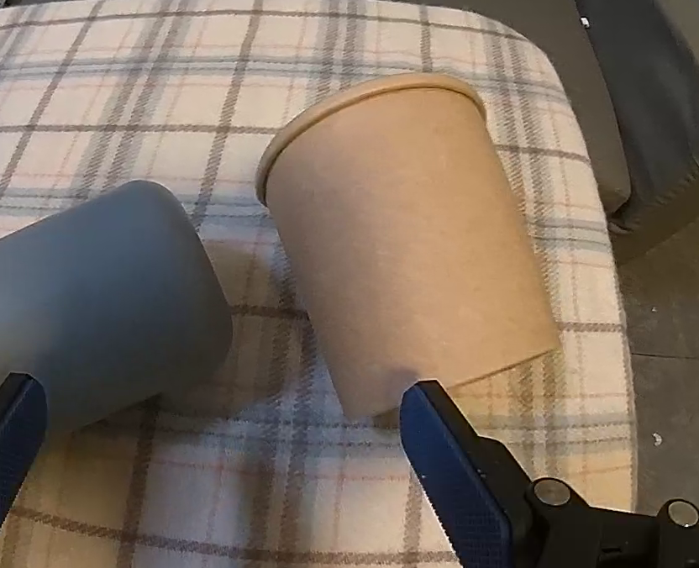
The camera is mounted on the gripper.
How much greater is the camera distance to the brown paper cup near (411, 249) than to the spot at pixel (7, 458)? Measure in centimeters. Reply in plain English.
Compared with the spot at pixel (7, 458), the brown paper cup near (411, 249) is farther from the lens by 5.8 cm.
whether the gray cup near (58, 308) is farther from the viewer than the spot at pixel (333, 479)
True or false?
false
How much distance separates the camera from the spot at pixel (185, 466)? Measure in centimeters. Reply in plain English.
From the viewpoint of this photo, the spot at pixel (185, 466) is 17.3 cm away.
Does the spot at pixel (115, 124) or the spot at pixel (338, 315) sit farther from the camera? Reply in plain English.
Of the two, the spot at pixel (115, 124) and the spot at pixel (338, 315), the farther is the spot at pixel (115, 124).
